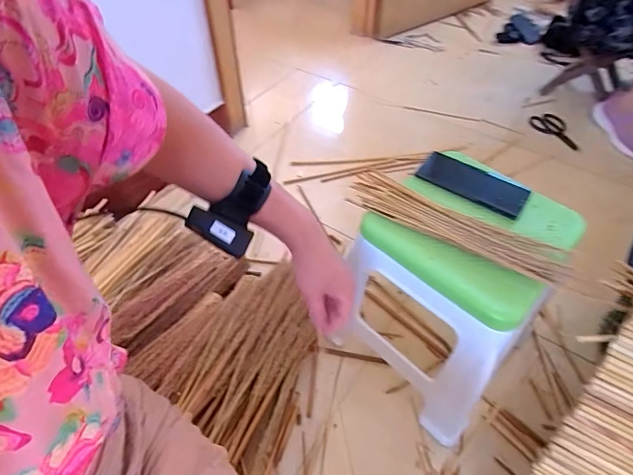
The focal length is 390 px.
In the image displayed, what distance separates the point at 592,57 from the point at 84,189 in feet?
5.096

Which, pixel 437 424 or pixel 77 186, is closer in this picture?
pixel 77 186

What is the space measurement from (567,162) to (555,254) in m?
0.811

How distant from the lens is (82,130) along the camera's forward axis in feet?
0.684

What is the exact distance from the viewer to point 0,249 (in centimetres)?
16.1

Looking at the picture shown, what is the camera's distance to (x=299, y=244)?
44.4 centimetres

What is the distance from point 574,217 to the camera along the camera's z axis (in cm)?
54.1

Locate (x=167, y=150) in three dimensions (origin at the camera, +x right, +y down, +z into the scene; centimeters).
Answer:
(-14.7, -8.6, 38.9)

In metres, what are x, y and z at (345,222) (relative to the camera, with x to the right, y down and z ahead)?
(0.077, -0.039, 1.044)

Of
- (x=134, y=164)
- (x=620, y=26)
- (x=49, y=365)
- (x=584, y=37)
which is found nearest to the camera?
(x=49, y=365)

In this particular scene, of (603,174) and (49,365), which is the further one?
(603,174)

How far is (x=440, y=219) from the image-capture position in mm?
536

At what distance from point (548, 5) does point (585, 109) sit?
3.423 feet

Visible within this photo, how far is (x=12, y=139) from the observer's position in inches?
6.53

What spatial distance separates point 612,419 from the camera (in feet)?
1.522

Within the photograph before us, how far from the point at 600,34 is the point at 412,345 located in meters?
1.031

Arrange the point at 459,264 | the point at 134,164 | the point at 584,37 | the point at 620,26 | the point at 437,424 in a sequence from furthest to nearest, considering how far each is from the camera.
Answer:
the point at 584,37
the point at 620,26
the point at 437,424
the point at 459,264
the point at 134,164

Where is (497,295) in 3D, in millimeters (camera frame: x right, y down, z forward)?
(218, 70, 473)

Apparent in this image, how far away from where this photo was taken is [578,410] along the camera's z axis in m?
0.474

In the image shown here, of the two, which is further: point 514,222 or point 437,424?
point 437,424

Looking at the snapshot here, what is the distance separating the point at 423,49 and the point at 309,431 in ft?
5.210

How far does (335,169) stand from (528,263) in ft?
2.406

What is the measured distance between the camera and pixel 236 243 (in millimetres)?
412
